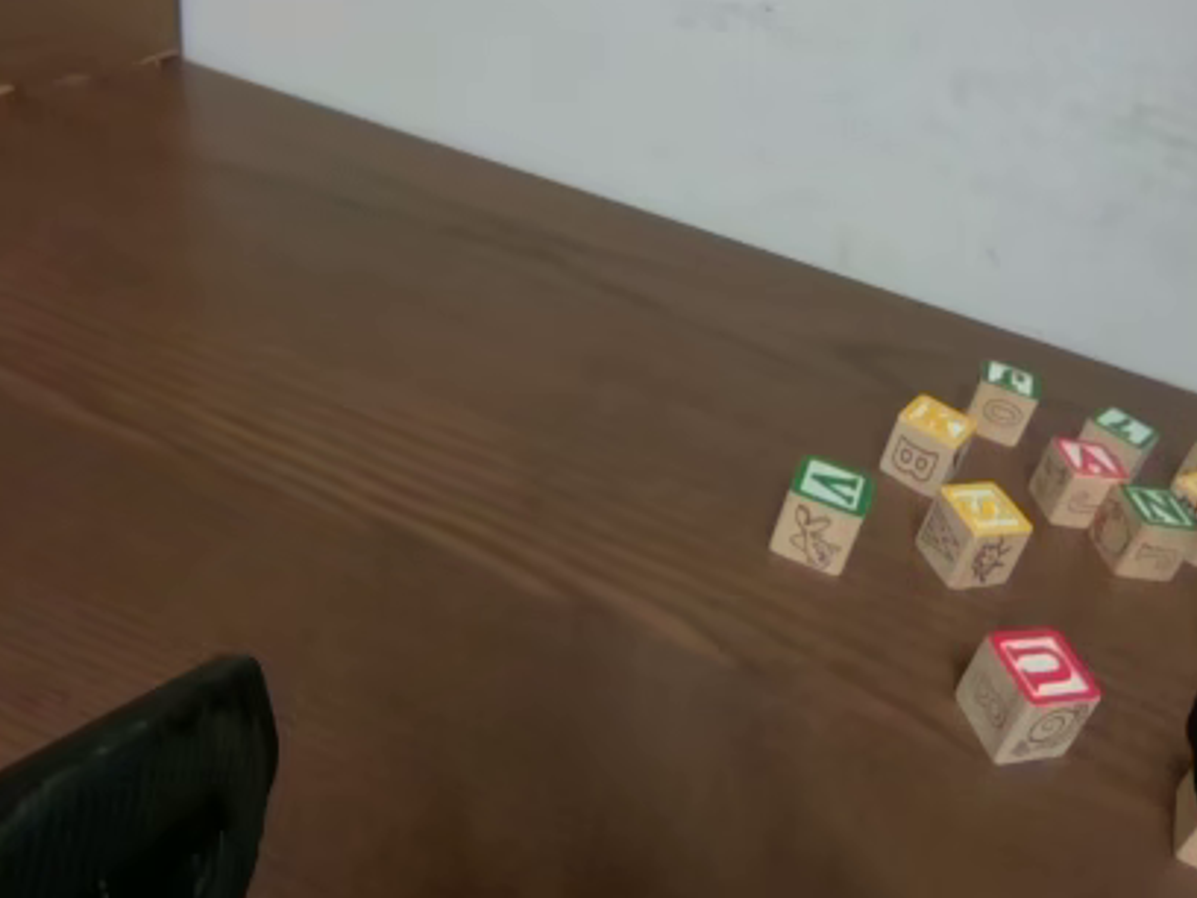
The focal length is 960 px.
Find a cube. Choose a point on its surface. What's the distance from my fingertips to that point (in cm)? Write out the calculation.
Where the fingertips would meet: pixel (717, 712), depth ≈ 9.5 cm
Cube: pixel (1028, 694), depth ≈ 29.9 cm
Forward = object depth - fingertip depth = 29.9 - 9.5 = 20.4 cm
Right of the fingertips ≈ 9.6 cm
Down from the fingertips ≈ 6.7 cm
Straight-line distance = sqrt(forward^2 + right^2 + down^2) = sqrt(20.4^2 + 9.6^2 + 6.7^2) = 23.5 cm
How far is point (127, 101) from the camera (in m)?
0.591
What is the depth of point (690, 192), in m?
0.628
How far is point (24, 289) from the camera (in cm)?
40.2
